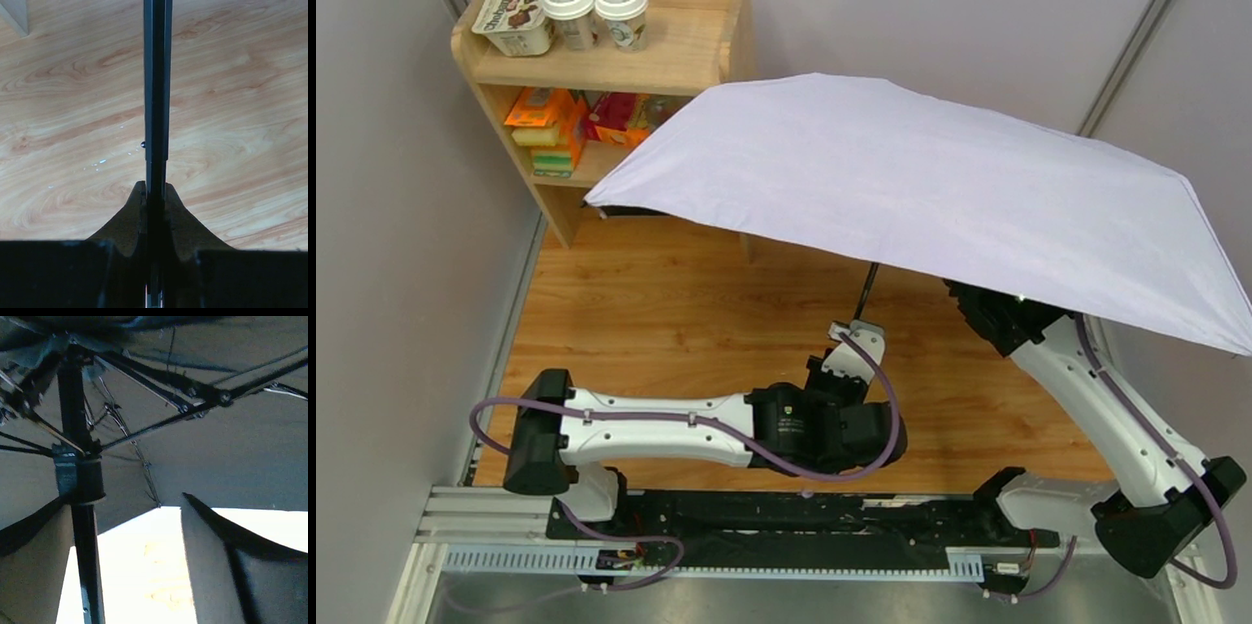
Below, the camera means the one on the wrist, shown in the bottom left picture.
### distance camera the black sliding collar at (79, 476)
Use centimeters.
approx. 12.9 centimeters

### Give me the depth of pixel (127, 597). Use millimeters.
approx. 582 millimeters

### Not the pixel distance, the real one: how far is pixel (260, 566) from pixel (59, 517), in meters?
approx. 0.086 meters

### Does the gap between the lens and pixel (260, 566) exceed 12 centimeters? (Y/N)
N

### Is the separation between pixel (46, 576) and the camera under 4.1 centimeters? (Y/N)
N

